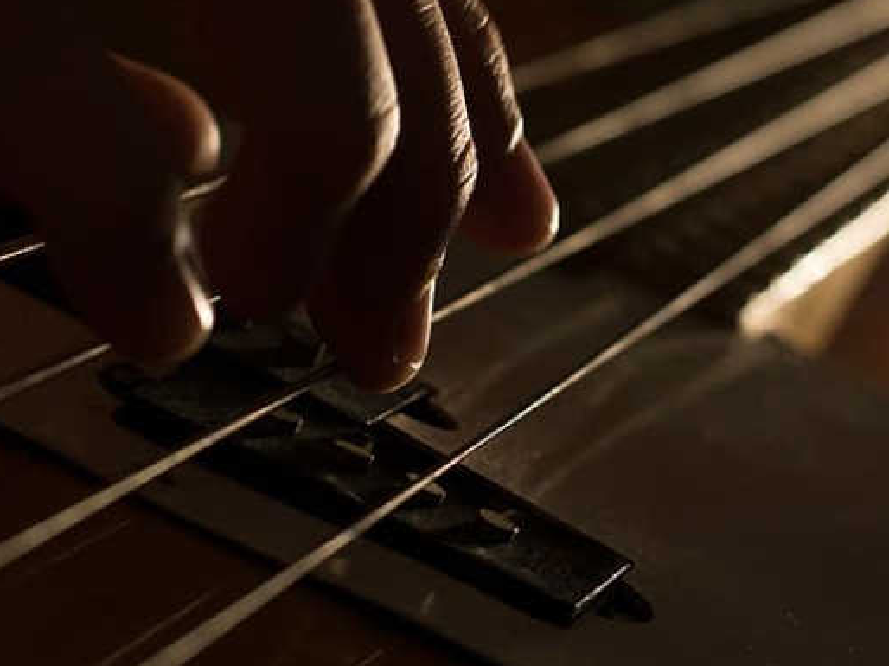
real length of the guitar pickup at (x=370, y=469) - 0.09 metres
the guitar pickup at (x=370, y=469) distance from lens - 0.40 metres
